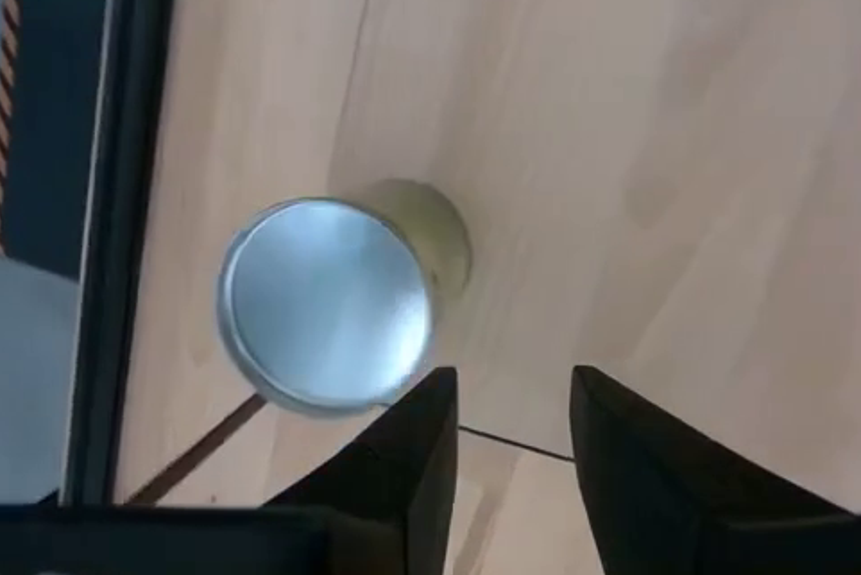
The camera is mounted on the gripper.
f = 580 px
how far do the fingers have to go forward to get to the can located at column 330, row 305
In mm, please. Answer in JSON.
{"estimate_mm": 63}

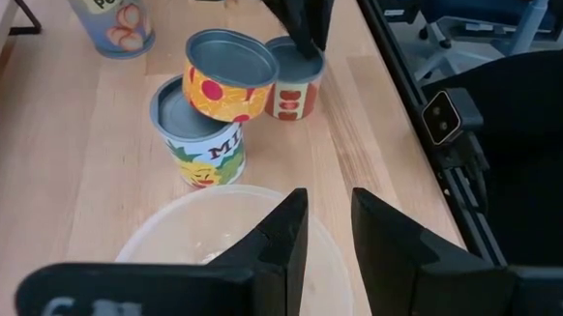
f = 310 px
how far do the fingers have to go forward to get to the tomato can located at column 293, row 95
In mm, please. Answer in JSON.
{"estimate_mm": 199}

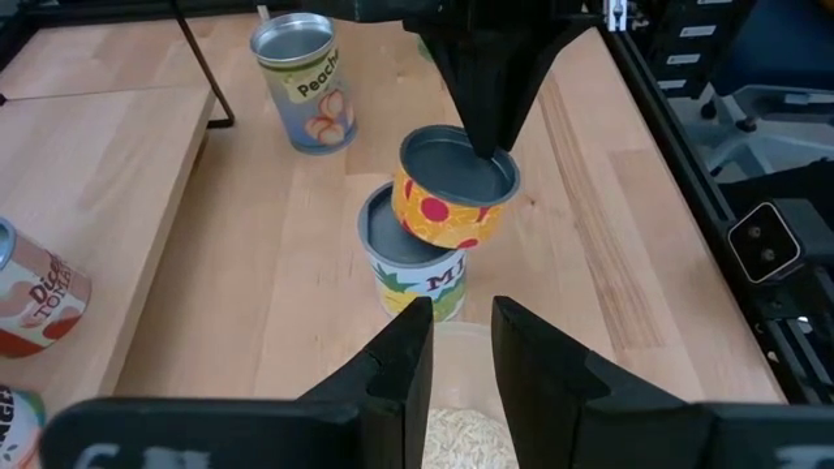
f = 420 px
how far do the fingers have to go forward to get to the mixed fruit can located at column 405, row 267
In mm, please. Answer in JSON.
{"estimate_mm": 108}

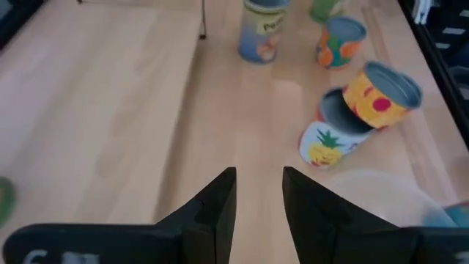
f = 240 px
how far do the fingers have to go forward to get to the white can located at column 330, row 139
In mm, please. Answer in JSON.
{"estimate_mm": 135}

